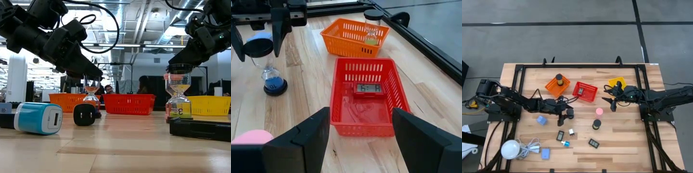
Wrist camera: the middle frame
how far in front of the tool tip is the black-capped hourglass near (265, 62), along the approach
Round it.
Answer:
Something like 16 centimetres.
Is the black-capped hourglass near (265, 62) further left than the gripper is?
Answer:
yes
